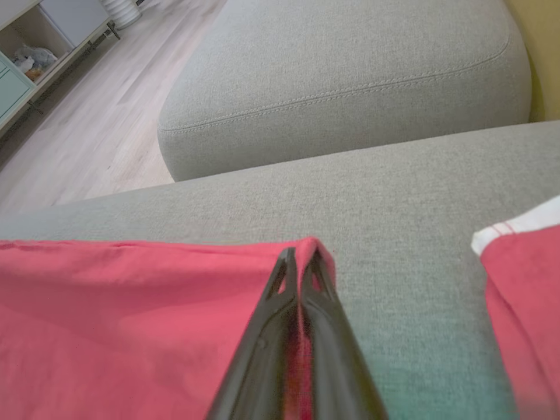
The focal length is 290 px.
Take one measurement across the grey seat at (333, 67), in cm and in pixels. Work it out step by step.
Actual span ≈ 49.1 cm
Edge pixels: (168, 96), (520, 36)
Span in pixels = √((520 − 168)² + (96 − 36)²) = 357 px
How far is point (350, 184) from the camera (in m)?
0.218
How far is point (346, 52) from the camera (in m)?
0.357
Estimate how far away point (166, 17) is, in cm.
220.8
